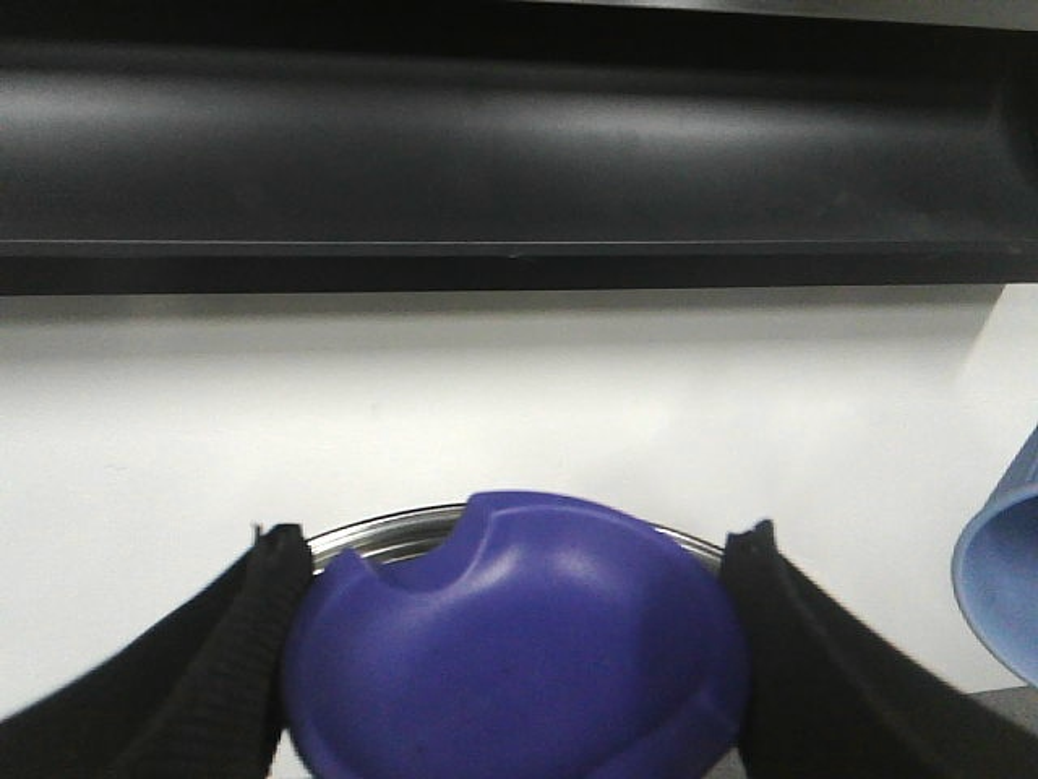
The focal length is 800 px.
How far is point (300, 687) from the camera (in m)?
0.100
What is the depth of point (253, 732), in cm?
8.9
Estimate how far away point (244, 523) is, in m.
0.422
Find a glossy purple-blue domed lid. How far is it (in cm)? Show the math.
Pixel: (519, 651)
Edges: (294, 635), (740, 635)
Apparent size = 740 - 294 = 446 px
Actual size ≈ 5.7 cm
Distance = focal length · actual size / apparent size = 800 · 5.7 / 446 = 10.2 cm
